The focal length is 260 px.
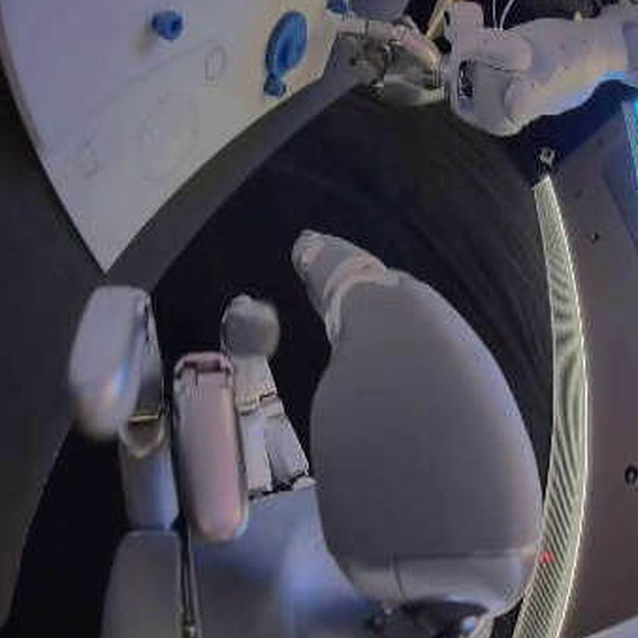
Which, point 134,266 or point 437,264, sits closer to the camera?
point 134,266

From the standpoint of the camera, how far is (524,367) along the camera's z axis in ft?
3.682

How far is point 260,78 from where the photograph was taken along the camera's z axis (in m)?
0.229

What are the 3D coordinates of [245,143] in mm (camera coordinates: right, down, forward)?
(-98, -190, 308)

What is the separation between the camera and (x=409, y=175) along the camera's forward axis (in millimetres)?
1058

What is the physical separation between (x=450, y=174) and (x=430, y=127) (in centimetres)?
28.6

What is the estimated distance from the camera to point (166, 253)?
10.63 inches

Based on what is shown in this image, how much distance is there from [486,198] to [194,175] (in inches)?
66.84

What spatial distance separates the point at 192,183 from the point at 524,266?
188.9 centimetres

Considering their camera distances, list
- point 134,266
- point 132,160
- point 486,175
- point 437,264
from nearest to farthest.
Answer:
point 132,160 → point 134,266 → point 437,264 → point 486,175

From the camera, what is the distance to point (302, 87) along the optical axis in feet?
1.070

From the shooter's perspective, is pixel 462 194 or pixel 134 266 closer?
pixel 134 266

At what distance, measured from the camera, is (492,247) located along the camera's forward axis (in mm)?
1227

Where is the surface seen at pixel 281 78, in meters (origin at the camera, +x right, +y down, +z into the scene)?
(-0.042, -0.220, 0.241)

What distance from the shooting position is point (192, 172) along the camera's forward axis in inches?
8.82

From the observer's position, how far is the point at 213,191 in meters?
0.299

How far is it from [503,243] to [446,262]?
26.09 inches

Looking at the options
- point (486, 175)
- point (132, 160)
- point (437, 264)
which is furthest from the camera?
point (486, 175)

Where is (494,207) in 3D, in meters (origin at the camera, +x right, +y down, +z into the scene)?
(1.119, -0.587, 1.364)

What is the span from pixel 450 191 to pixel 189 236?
1309mm

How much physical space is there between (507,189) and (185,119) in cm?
220.7

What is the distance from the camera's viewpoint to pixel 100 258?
0.160 meters

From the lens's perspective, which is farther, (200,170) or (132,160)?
(200,170)
